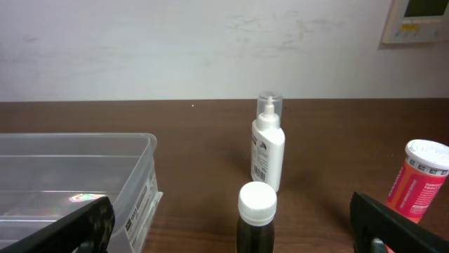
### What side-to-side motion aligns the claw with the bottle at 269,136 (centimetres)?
right by 5.6 cm

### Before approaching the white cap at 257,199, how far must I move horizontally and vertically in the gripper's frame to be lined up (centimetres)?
right by 2.7 cm, down by 5.4 cm

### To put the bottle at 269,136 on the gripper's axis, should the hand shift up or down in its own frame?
down

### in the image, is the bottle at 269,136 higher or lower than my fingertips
higher

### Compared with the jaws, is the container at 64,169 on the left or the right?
left

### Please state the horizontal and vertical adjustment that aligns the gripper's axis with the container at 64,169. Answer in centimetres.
left by 22.6 cm, down by 11.9 cm

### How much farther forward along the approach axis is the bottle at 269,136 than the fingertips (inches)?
7.0 in

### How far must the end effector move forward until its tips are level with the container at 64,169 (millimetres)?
194 mm

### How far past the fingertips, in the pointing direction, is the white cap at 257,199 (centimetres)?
6.5 cm

